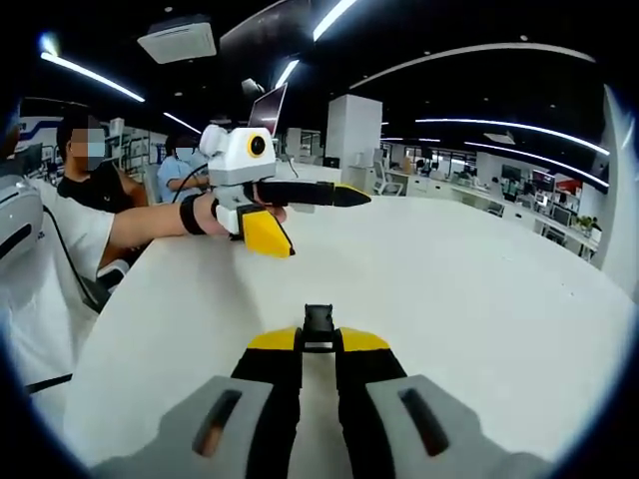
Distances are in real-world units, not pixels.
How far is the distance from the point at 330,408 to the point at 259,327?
0.085 metres

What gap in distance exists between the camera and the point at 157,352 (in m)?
0.104

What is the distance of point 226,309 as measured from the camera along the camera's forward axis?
16.6cm

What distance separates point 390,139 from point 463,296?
6380mm

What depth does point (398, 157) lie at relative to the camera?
18.235ft

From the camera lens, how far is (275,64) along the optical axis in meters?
3.051

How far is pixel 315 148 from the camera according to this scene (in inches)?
224.60

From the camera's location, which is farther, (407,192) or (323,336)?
(407,192)

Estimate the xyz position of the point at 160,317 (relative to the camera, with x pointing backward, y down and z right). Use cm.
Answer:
(-13.6, 7.0, -13.9)

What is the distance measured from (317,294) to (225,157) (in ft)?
0.559

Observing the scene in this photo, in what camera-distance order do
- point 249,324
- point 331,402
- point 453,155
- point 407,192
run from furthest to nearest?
point 453,155 > point 407,192 > point 249,324 > point 331,402

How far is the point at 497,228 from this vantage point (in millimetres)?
517

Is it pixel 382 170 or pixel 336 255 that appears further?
pixel 382 170

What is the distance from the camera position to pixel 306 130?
18.067 ft

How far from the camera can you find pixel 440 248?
0.318m

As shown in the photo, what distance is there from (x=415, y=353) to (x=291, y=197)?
0.697 ft

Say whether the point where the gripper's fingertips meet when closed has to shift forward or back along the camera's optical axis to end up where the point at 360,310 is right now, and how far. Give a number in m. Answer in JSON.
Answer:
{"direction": "forward", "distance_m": 0.055}

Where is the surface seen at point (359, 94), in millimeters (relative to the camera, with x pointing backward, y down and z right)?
(-4445, -3728, 1052)

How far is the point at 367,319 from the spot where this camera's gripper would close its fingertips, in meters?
0.056

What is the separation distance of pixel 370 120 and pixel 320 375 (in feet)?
18.718

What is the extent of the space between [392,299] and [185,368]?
7.64 inches

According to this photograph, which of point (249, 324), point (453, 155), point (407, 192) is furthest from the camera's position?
point (453, 155)

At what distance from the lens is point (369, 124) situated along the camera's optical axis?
4.726 m

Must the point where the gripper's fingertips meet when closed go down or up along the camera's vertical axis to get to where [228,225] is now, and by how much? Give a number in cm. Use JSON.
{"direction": "up", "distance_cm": 6.7}

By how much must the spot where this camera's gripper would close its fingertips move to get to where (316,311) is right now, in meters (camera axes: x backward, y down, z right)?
(-0.009, -0.006, -0.013)

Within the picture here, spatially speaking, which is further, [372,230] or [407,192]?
[407,192]

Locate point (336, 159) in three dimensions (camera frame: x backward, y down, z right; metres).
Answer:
(-5.094, -2.024, 0.454)
